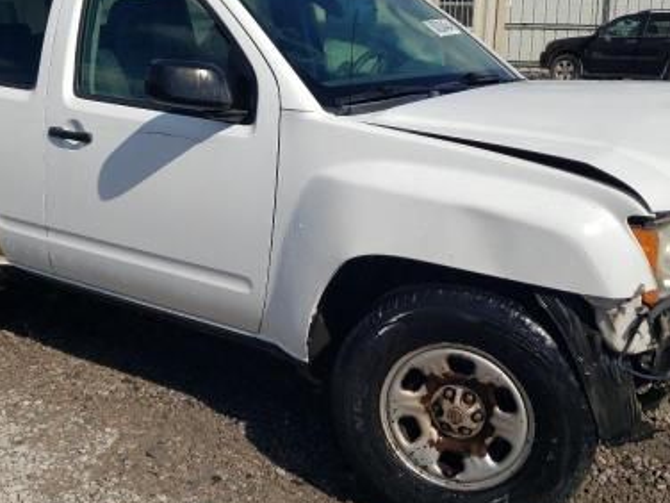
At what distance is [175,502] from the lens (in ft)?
11.2

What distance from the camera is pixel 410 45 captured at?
13.3ft

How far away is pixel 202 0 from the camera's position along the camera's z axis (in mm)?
3605

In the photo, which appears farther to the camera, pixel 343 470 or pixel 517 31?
pixel 517 31

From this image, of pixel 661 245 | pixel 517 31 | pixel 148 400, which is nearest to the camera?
pixel 661 245

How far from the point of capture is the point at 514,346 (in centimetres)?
290

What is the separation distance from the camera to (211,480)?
357 centimetres

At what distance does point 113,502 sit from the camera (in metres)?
3.42

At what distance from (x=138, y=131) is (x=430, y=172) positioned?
127 cm

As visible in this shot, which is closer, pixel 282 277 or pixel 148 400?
pixel 282 277

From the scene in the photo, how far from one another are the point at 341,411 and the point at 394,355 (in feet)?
1.05

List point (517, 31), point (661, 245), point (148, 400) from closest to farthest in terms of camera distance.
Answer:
point (661, 245) → point (148, 400) → point (517, 31)

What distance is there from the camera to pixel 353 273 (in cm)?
333

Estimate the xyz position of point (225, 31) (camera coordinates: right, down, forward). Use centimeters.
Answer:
(-41, -82, 353)

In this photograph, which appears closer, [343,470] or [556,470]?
[556,470]

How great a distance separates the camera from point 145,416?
13.4 ft

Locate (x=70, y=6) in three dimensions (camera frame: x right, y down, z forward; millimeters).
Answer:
(-1118, -1035, 3973)

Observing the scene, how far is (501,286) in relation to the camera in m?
2.99

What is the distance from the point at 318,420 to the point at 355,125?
4.78ft

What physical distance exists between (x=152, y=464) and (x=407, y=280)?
1270 mm

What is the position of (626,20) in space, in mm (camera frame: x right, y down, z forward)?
(6103, -4835, 19801)

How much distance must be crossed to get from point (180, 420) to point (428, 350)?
1.41 metres

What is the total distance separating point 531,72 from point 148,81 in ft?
70.7
